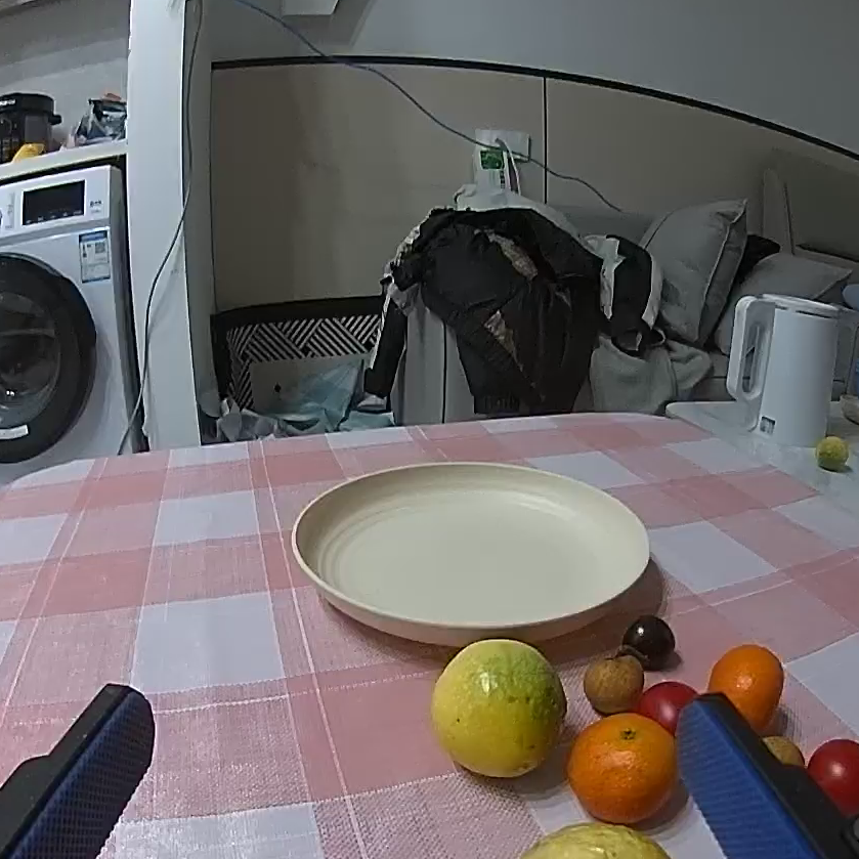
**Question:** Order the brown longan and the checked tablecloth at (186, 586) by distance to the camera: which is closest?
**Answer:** the brown longan

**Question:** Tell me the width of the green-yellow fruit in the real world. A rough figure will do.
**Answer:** roughly 47 millimetres

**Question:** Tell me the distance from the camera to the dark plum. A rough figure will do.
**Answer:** roughly 264 millimetres

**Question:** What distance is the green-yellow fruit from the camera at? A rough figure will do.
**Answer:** roughly 201 millimetres

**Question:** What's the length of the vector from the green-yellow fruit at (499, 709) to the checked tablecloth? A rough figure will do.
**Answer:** roughly 210 millimetres

